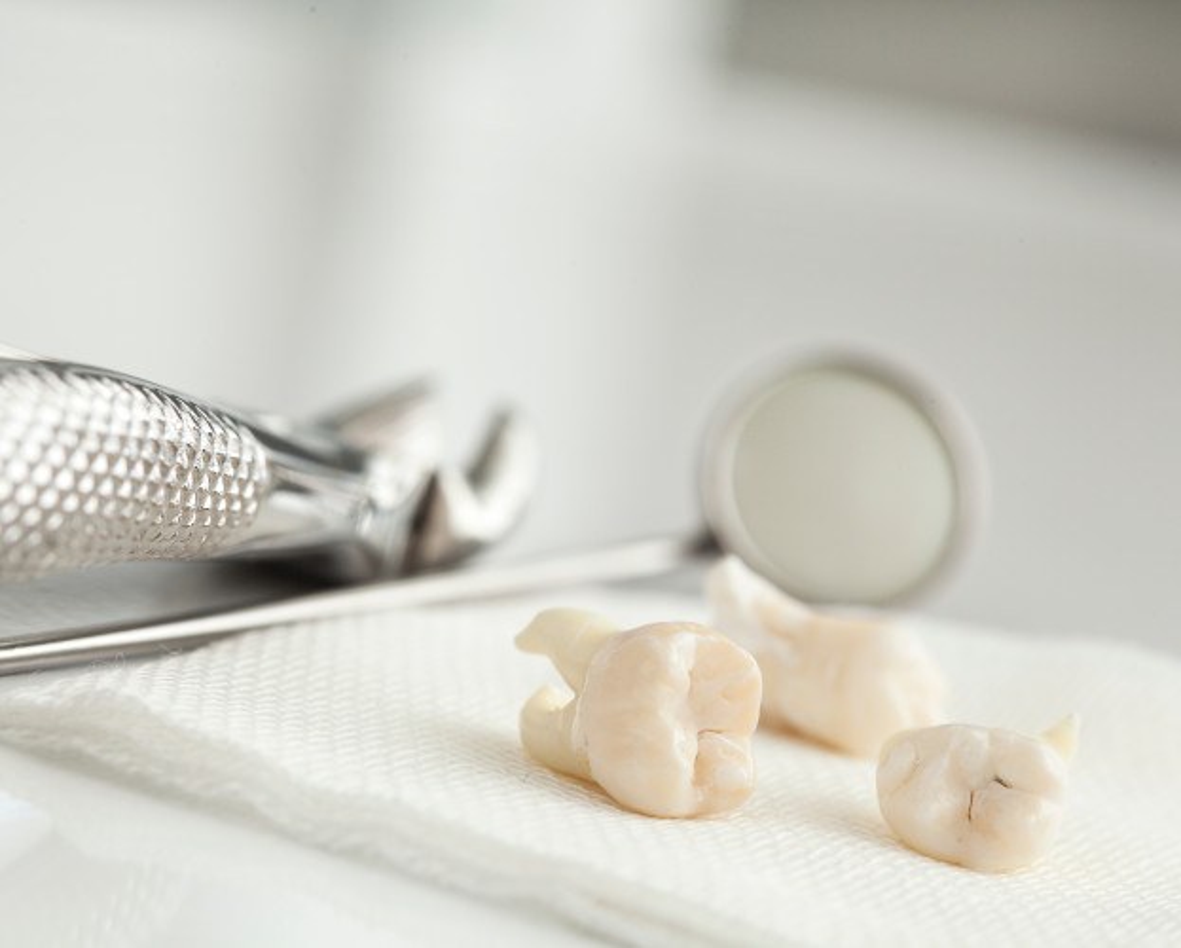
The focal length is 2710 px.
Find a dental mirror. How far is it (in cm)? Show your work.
Pixel: (842, 480)
Endpoints: (702, 454), (979, 505)
Span in pixels = sqrt((979 - 702)^2 + (505 - 454)^2) = 282 px
Physical span ≈ 2.4 cm
Distance = focal length * physical span / span in pixels = 2710 * 2.4 / 282 = 23.1 cm
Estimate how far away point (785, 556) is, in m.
0.234
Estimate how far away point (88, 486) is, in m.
0.159
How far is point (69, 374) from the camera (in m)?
0.158
